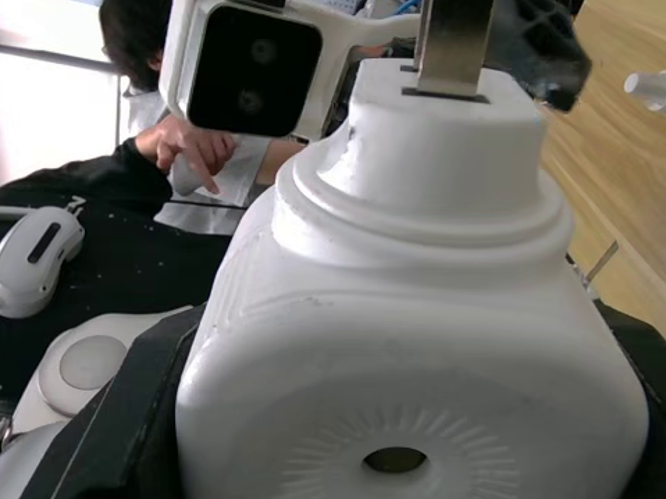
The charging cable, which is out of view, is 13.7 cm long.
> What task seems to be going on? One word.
Holding
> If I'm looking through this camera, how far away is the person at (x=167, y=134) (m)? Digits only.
0.787
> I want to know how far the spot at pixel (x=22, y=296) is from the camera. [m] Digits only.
0.631
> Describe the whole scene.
A large, glossy white object with rounded shoulders and a dark oval hole fills the foreground, with dark parts on both sides of it. Behind it are a white device with a black panel, other white items on a black surface, and a person with dark hair. A light wood-grain surface is on the right.
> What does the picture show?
A close view of a glossy white bottle-like object with a metal strip at its narrower end, with a person and white devices behind it.
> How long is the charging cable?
The charging cable is 13.7 cm long.
